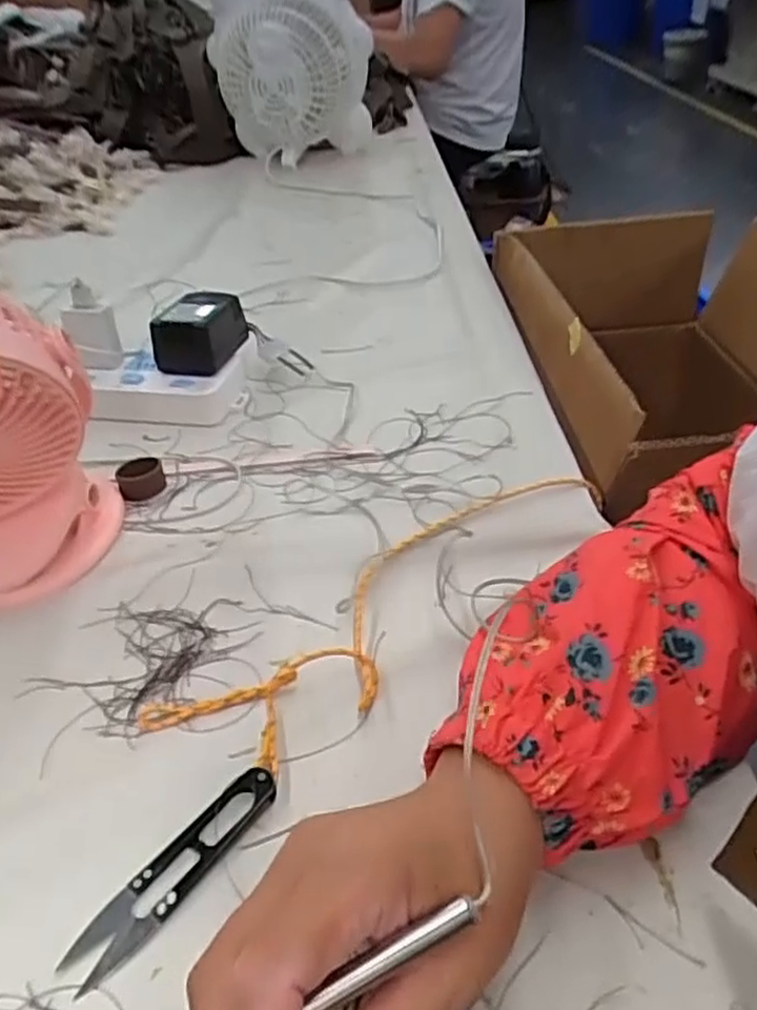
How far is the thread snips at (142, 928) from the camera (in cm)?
31.1
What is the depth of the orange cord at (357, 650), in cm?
42.1
